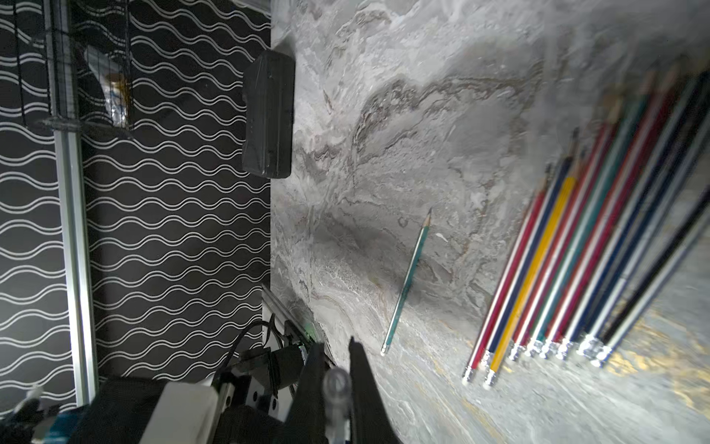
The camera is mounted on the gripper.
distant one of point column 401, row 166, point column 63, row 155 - point column 63, row 155
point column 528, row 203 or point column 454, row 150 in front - point column 528, row 203
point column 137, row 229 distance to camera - 57 cm
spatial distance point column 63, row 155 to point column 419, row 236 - 67 cm
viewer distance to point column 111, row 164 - 53 cm
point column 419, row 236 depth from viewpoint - 26 cm
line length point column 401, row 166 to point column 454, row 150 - 7 cm
